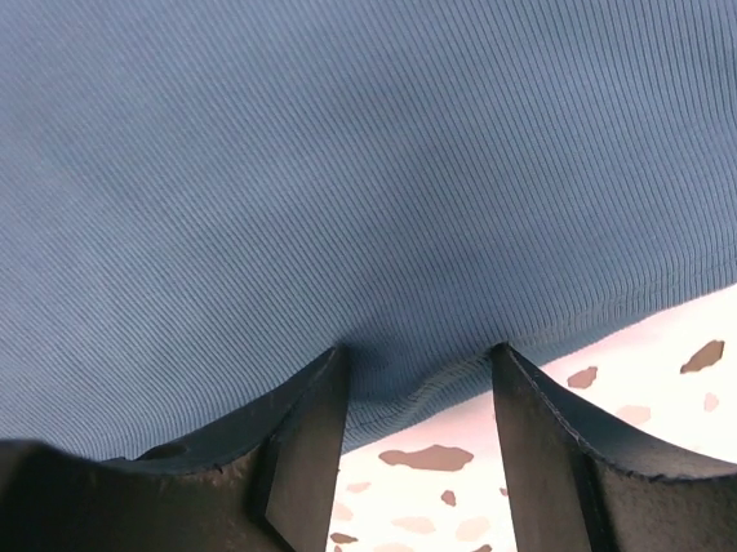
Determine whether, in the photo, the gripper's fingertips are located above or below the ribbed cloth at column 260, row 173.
In the photo, the gripper's fingertips are below the ribbed cloth at column 260, row 173.

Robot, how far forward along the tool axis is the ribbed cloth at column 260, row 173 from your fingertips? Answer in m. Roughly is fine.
It's 0.03 m.

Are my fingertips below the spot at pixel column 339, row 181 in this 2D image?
Yes.

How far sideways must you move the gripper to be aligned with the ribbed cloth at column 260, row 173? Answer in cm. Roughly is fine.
Should be 4 cm to the left.

